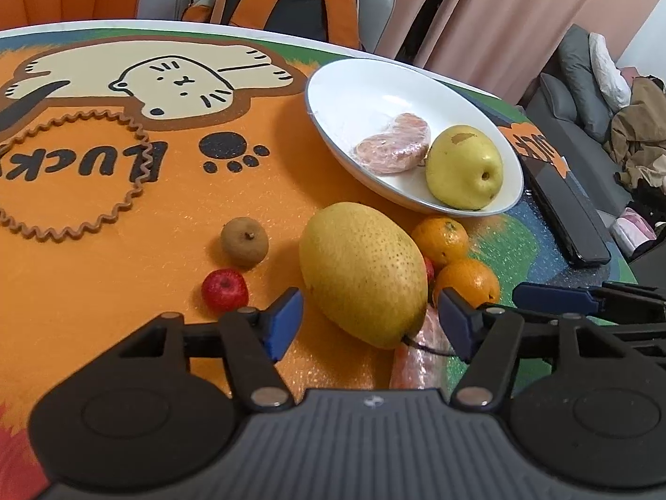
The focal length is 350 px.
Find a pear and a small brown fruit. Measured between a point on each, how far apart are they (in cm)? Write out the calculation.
Pear: pixel (463, 163), depth ≈ 24.0 cm
Small brown fruit: pixel (244, 238), depth ≈ 17.7 cm
Gap across the image ≈ 14.1 cm
Depth gap = 24.0 - 17.7 = 6.3 cm
Total distance = √(gap across the image² + depth gap²) = √(14.1² + 6.3²) = 15.4 cm
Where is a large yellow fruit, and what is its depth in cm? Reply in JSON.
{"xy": [364, 270], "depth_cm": 15.7}
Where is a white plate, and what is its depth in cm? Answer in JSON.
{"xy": [353, 98], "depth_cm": 31.9}
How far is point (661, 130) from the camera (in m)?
1.474
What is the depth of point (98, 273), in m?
0.147
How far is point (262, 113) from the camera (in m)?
0.285
